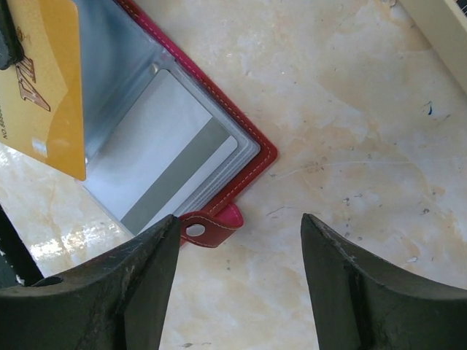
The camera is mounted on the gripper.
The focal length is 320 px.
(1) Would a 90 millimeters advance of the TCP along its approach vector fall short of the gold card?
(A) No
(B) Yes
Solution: A
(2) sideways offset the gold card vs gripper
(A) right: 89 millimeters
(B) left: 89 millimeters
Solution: B
